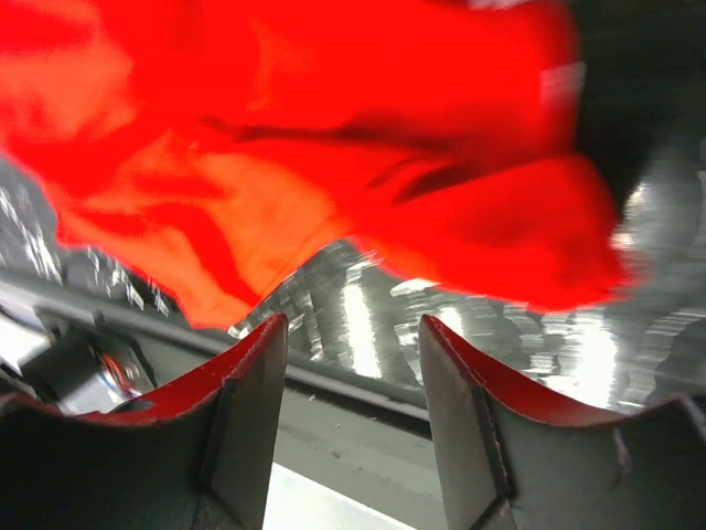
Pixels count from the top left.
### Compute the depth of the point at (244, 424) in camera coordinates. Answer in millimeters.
92 mm

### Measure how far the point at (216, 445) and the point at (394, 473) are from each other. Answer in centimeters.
26.8 cm

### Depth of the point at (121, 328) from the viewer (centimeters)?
43.0 cm

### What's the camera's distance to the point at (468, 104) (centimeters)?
14.9 cm

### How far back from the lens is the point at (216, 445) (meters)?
0.076 m

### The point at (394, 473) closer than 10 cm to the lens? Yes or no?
no

